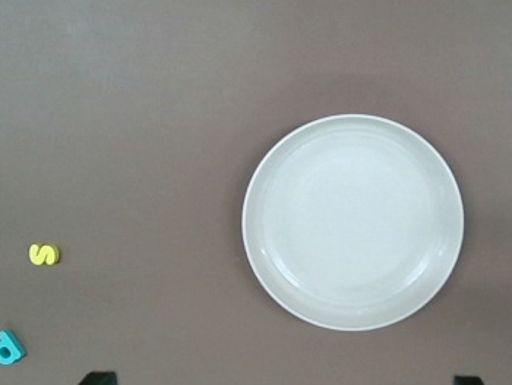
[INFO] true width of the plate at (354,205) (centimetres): 19.8
